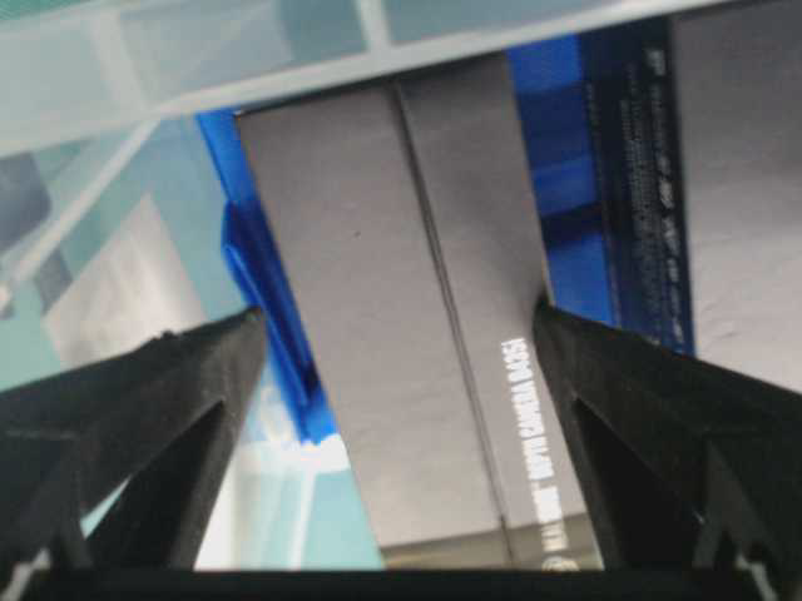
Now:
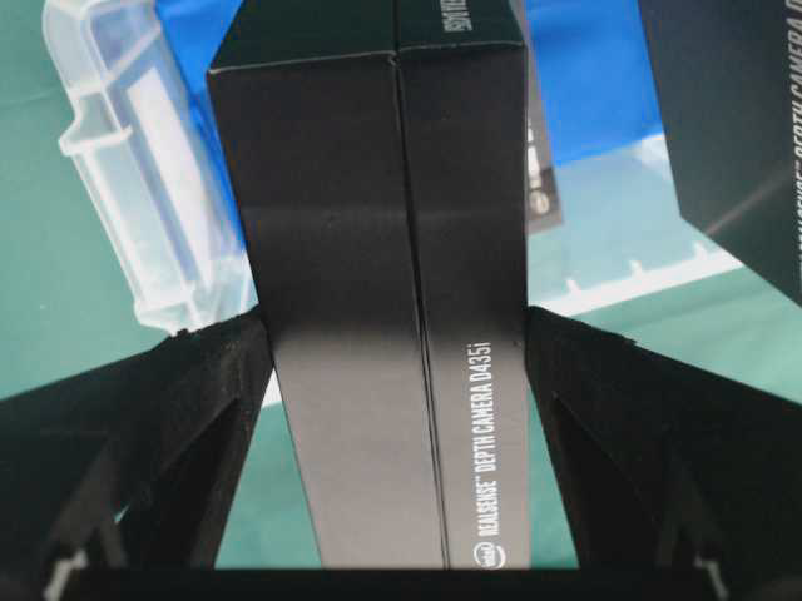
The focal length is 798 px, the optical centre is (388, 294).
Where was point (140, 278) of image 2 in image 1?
out of view
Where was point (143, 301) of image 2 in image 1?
out of view
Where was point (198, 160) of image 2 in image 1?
hidden
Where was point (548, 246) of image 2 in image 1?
out of view
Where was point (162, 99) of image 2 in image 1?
[171, 249]
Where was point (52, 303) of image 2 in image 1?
hidden
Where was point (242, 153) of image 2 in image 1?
moved
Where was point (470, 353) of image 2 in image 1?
moved
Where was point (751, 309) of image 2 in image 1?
out of view
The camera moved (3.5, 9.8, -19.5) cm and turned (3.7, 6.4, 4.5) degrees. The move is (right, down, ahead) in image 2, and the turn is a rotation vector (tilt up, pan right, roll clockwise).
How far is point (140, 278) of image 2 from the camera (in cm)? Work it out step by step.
Same point in image 1: out of view, so can't triangulate
Depth by eye ≈ 33.1 cm
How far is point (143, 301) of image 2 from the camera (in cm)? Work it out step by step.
Same point in image 1: out of view, so can't triangulate
Depth by eye ≈ 33.6 cm
